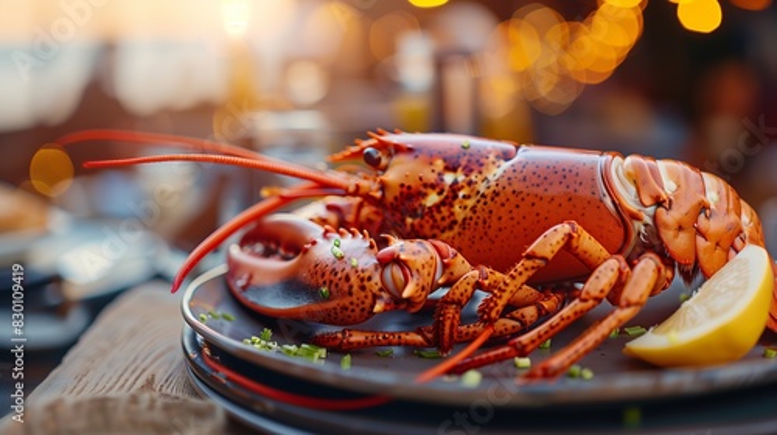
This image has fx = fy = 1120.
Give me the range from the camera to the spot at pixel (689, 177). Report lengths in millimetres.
Its depth is about 554 mm.

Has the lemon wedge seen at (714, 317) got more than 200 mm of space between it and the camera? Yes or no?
yes

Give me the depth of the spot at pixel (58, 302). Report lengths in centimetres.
65.5 cm or so.

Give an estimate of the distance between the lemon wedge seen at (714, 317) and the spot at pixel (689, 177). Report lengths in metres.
Around 0.117 m.

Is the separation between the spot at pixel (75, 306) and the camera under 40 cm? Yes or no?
no

